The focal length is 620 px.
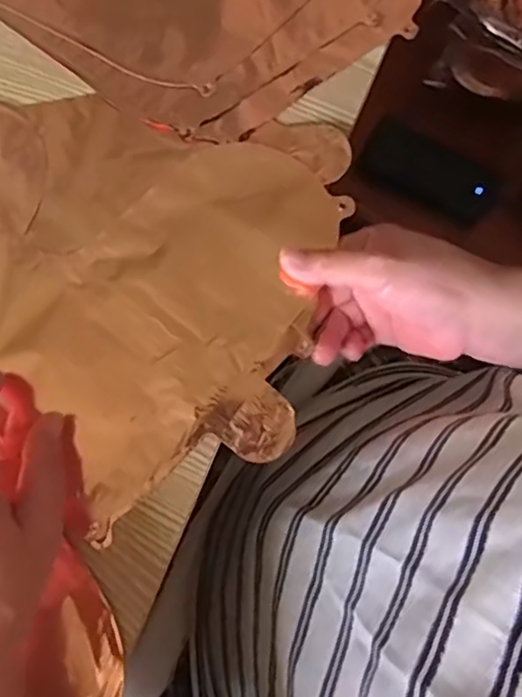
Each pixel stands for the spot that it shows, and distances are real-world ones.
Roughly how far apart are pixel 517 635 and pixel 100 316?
24.4 centimetres

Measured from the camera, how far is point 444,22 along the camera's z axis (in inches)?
28.04

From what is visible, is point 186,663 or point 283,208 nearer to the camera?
point 283,208

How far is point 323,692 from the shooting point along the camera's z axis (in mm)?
307

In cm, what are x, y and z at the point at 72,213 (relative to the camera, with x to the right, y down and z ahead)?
(-11.7, -8.4, 36.4)

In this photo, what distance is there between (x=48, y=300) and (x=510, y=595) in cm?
26.6

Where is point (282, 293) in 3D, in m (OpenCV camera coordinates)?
(0.011, -0.034, 0.369)

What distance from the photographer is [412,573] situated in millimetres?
290

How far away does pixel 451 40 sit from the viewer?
2.378 ft

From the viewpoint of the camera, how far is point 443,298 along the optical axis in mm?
332

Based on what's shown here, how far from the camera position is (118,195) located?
0.367 metres

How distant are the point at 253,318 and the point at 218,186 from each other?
0.281ft

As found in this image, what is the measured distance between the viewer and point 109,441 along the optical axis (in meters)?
0.345

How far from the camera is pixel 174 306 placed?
1.182 feet

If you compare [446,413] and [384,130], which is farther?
[384,130]

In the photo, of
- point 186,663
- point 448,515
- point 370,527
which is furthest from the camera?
point 186,663

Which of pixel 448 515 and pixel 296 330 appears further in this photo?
pixel 296 330

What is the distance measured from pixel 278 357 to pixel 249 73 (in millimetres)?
191

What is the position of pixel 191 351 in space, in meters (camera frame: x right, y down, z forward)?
(-0.041, 0.000, 0.357)

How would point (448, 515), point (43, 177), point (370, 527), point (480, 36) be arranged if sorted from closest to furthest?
point (448, 515)
point (370, 527)
point (43, 177)
point (480, 36)

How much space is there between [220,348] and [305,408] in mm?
152

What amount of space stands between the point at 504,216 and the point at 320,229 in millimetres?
476

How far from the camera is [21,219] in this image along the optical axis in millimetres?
359
